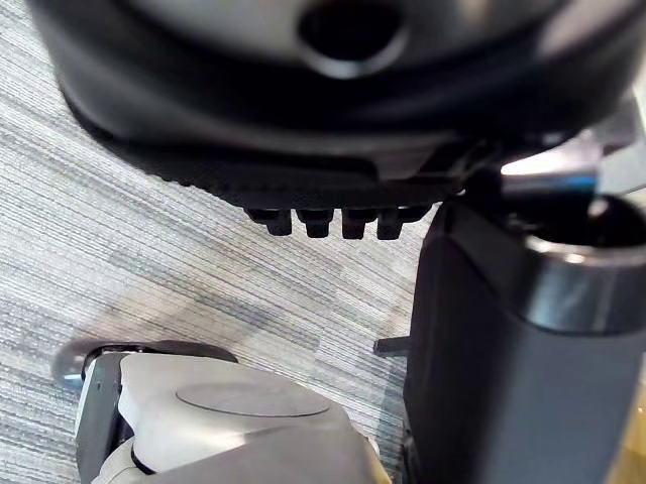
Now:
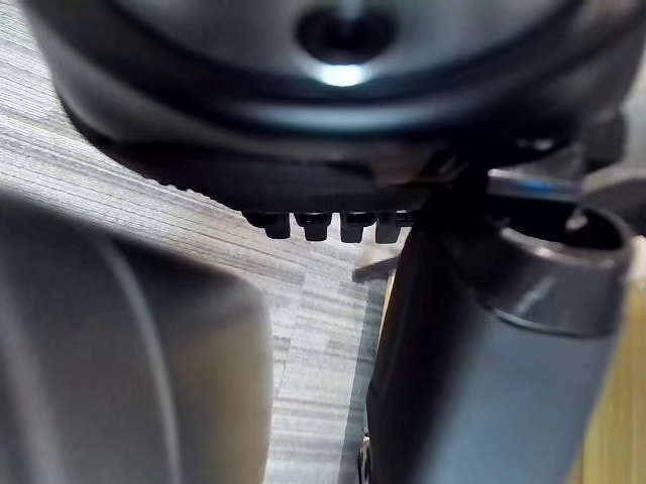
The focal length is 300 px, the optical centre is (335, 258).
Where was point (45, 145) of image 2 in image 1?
[46, 145]
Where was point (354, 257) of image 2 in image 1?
[377, 324]
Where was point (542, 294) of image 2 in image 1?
moved
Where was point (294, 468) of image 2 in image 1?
out of view
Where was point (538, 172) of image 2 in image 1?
moved
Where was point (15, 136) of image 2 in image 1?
[12, 129]
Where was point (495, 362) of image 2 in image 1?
moved
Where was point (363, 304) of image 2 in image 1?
[383, 382]
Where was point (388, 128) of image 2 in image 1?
moved
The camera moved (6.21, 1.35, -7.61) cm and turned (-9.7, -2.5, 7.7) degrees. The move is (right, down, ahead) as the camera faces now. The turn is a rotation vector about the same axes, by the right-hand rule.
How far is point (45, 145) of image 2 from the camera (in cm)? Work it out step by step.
Same point in image 1: (46, 145)
Lens distortion: small
With the camera's turn undone = (46, 145) rotated by (9.7, 2.5, -7.7) degrees = (36, 131)
Parallax in y = 131 - 145 = -14 px
Pixels from centre = 131 - 258 = -127 px
Depth = (focal length × move down - pixels from centre × move ahead) / parallax = (300 × 1.35 - (-127) × (-7.61)) / (-14) = (405 - 966.47) / (-14) = -561.47 / (-14) = 40.1 cm
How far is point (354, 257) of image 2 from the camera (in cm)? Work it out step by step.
Same point in image 1: (377, 324)
Lens distortion: small
With the camera's turn undone = (377, 324) rotated by (9.7, 2.5, -7.7) degrees = (394, 266)
Parallax in x = 394 - 354 = 40 px
Pixels from centre = 394 - 335 = 59 px
Depth = (focal length × move right - pixels from centre × move ahead) / parallax = (300 × 6.21 - 59 × (-7.61)) / 40 = (1863 - (-448.99)) / 40 = 2311.99 / 40 = 57.8 cm
